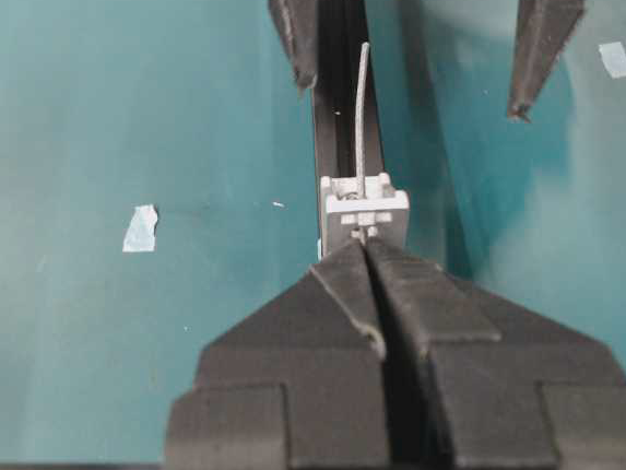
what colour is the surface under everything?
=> teal, a blue-green
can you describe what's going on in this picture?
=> a dark gripper is reaching in over a flat work surface, with its jaws close to a small pale block-like part. a thin cable sticks out of that part and lies along a dark strip. a few little scraps of what looks like tape or paper are stuck on the surface around it.
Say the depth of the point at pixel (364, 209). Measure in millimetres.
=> 175mm
